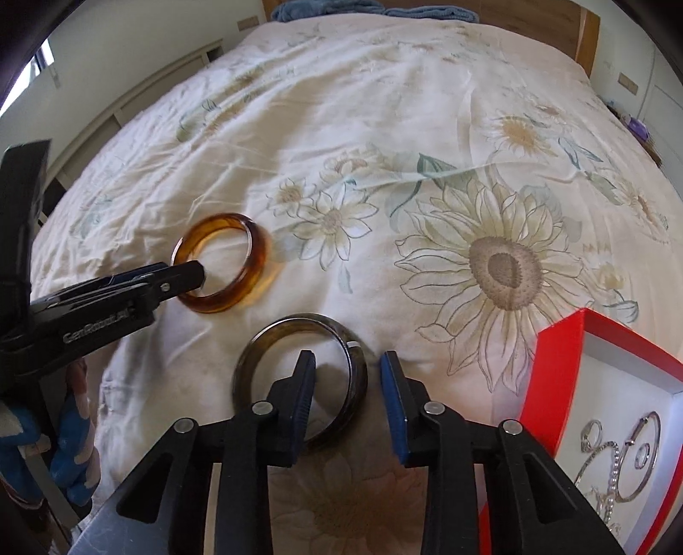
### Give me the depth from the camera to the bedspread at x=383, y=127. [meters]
Approx. 0.217 m.

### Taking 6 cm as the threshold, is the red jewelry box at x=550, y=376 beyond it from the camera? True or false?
True.

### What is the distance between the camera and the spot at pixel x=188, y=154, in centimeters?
Approx. 24.3 cm.

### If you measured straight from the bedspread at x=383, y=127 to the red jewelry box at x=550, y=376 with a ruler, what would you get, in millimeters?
Approx. 241 mm.

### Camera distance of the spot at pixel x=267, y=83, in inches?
Approx. 13.2 in.

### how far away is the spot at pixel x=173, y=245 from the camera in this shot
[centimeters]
Approx. 17.1 cm.

